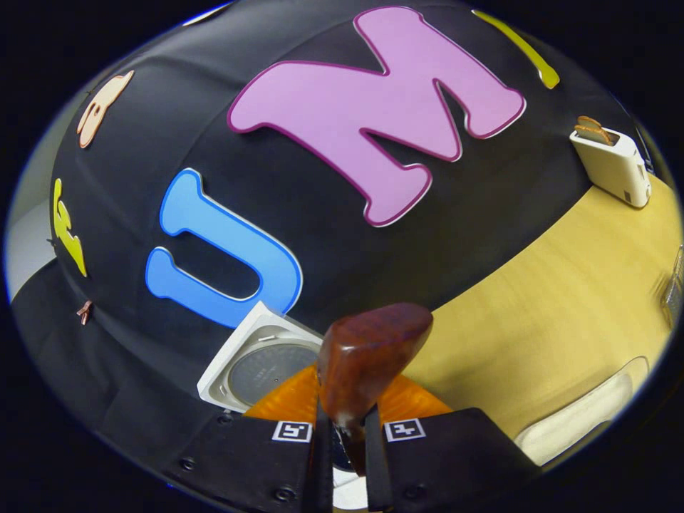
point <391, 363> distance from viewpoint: 6.4 cm.
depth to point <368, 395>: 7.0 cm.
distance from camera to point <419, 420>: 6.1 cm.
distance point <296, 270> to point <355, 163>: 20.8 cm.
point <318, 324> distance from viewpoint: 46.1 cm.
